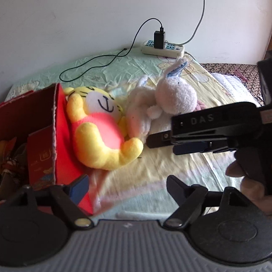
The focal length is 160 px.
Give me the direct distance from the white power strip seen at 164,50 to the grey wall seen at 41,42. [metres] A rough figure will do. 0.49
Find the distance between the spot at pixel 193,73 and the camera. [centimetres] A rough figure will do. 47
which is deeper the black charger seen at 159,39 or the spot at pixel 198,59 spot at pixel 198,59
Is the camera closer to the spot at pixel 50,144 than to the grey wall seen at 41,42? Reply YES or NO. YES
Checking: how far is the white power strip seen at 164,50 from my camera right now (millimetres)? 525
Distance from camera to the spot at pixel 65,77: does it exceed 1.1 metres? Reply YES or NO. NO
